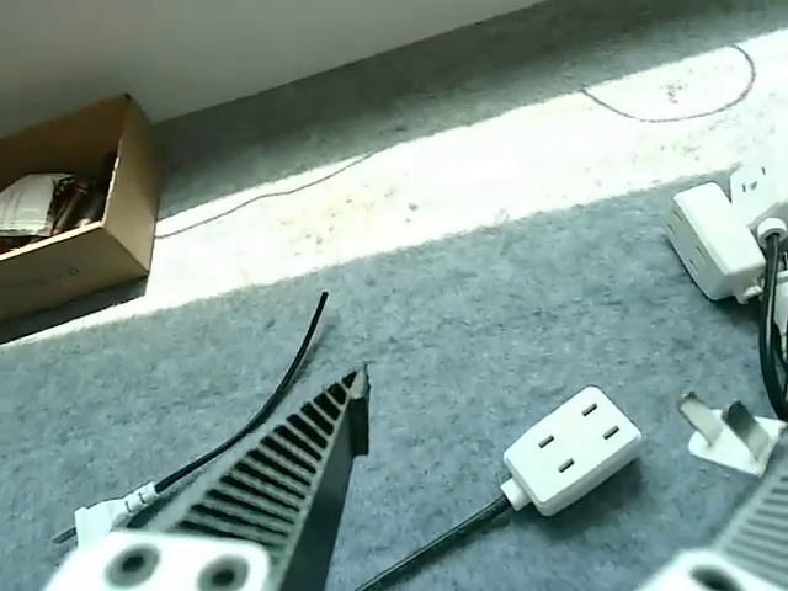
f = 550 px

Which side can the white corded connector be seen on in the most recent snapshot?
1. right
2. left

2. left

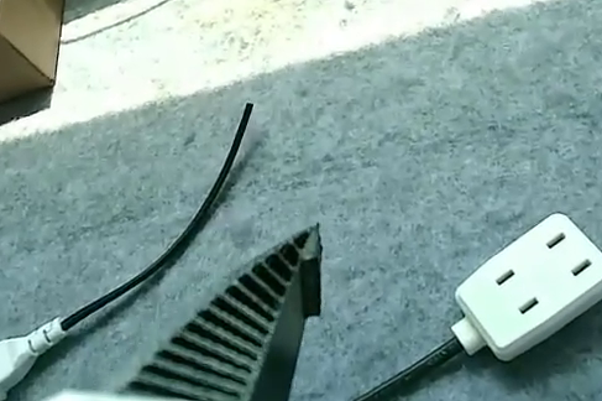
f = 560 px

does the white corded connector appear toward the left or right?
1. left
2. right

1. left

